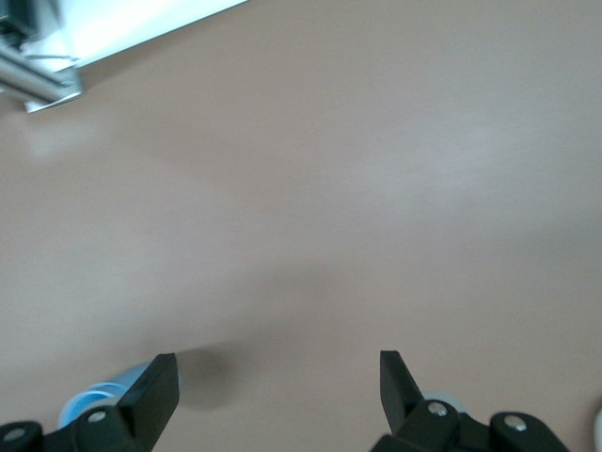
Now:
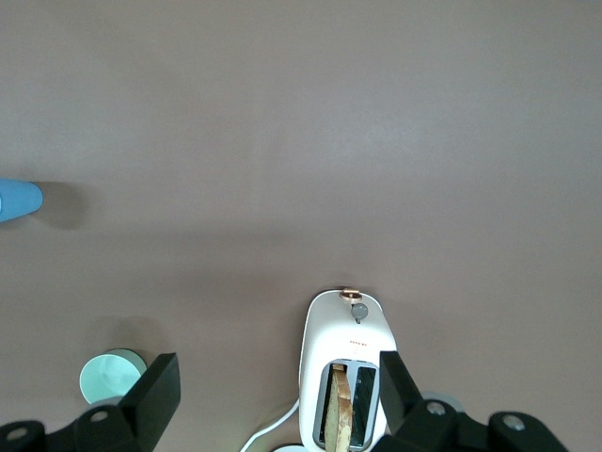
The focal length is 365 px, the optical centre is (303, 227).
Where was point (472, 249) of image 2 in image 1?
out of view
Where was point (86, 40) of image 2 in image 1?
[184, 166]
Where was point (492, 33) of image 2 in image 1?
out of view
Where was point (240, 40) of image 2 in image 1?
[374, 99]
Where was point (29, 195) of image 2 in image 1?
hidden
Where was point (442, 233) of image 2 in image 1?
out of view
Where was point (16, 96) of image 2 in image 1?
[121, 260]
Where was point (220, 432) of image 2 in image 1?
out of view
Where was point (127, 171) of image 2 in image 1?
[275, 310]
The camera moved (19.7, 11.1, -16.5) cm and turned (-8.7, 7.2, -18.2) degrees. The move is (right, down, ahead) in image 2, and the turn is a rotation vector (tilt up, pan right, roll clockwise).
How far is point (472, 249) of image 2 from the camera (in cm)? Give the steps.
In image 1: out of view, so can't triangulate
Depth by eye ≈ 64.9 cm
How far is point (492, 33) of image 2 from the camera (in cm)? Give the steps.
In image 1: out of view, so can't triangulate
Depth by eye ≈ 59.1 cm
